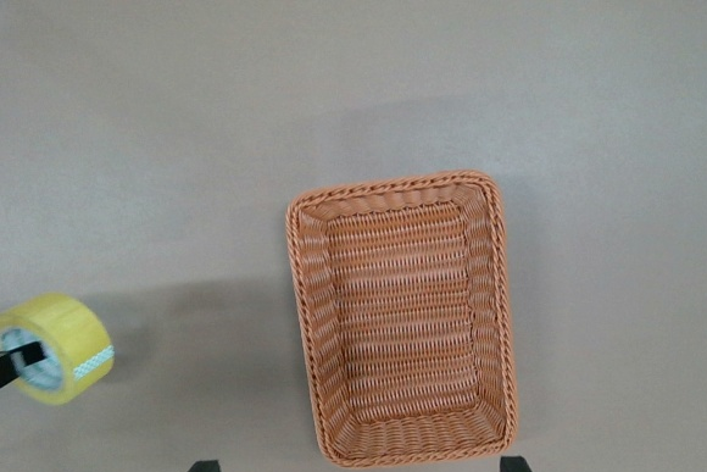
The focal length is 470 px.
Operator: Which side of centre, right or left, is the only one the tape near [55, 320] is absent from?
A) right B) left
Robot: A
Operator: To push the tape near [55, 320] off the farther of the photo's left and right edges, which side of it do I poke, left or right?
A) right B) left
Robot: B
